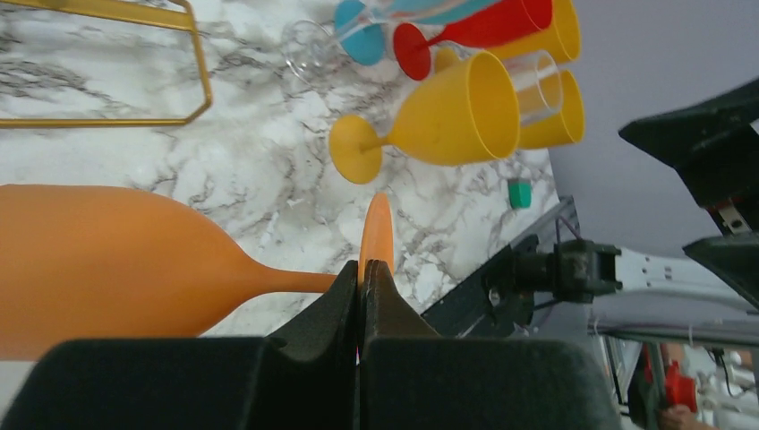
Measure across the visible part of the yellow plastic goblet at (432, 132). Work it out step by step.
Real span ~ 18.4 cm
Opposite edges: (343, 175), (516, 93)
Apparent span = sqrt((516 - 343)**2 + (175 - 93)**2) = 191 px
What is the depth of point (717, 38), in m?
0.617
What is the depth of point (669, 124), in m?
0.255
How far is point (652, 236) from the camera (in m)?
0.765
